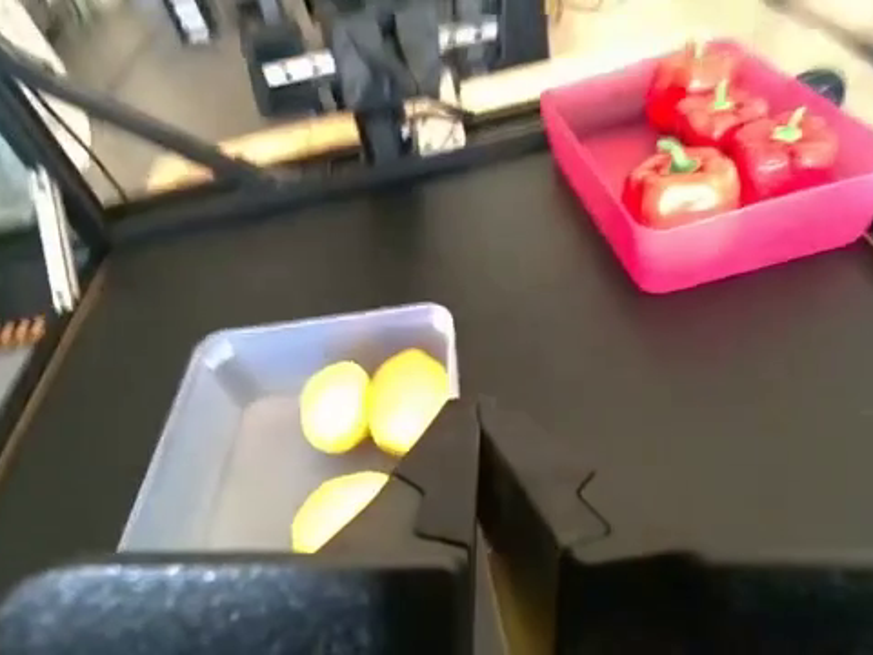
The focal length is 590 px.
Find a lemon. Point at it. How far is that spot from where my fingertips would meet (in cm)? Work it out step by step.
Where the fingertips would meet: pixel (466, 427), depth ≈ 10.9 cm
Lemon: pixel (411, 381), depth ≈ 37.2 cm
Forward = object depth - fingertip depth = 37.2 - 10.9 = 26.3 cm
Right of the fingertips ≈ -0.9 cm
Down from the fingertips ≈ 1.5 cm
Distance = sqrt(forward^2 + right^2 + down^2) = sqrt(26.3^2 + (-0.9)^2 + 1.5^2) = 26.4 cm
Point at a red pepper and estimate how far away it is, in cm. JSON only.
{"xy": [682, 188], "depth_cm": 40.0}
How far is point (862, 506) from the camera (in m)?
0.31
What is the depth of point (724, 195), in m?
0.40
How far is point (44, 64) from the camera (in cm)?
53.3
